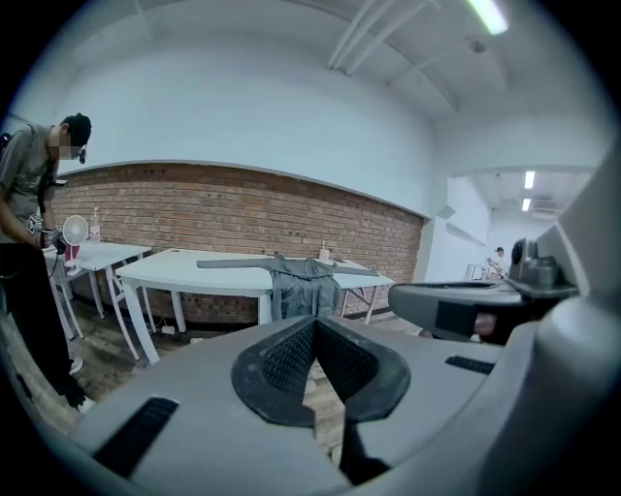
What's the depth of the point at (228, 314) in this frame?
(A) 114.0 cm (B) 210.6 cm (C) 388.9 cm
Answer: (A) 114.0 cm
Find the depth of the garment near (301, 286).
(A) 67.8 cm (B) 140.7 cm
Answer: (A) 67.8 cm
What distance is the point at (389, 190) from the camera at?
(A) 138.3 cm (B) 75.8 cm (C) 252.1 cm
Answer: (A) 138.3 cm
